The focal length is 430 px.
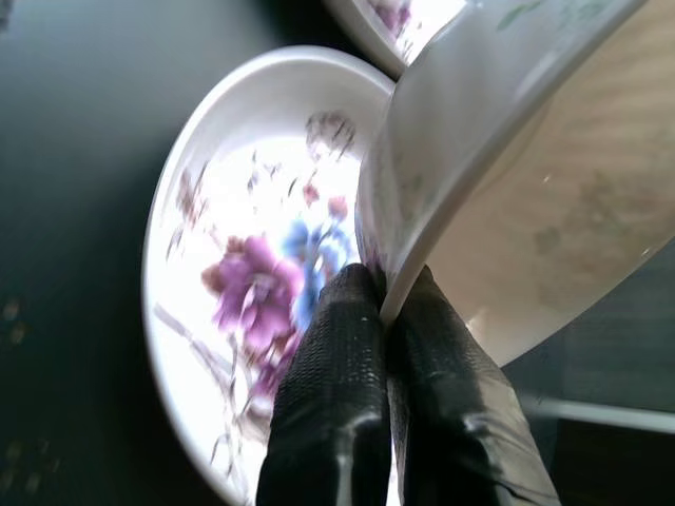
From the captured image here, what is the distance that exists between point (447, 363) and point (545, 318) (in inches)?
4.81

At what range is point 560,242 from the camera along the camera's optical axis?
16.1cm

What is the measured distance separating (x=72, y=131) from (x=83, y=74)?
21 mm

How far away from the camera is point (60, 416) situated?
12.6 centimetres

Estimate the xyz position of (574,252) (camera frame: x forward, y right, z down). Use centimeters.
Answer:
(16.0, 9.0, 0.2)

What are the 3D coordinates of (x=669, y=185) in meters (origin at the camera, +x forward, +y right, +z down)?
(0.141, 0.111, -0.021)

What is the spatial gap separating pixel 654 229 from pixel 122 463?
194 mm

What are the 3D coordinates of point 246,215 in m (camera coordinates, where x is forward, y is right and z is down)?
(0.176, -0.037, -0.013)

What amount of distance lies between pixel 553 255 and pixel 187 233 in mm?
137

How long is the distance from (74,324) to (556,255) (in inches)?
6.63

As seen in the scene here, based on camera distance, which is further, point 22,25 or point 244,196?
point 244,196

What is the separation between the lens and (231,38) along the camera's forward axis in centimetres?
18.4

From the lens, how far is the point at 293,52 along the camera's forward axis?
18.3cm

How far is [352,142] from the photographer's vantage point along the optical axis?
0.726 ft

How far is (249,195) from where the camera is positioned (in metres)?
0.178

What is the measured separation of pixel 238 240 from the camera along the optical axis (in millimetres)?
172

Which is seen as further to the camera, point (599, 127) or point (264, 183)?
point (264, 183)

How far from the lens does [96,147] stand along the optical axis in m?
0.141

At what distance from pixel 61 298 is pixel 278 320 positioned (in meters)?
0.079

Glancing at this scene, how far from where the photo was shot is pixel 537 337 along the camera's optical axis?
16.4cm
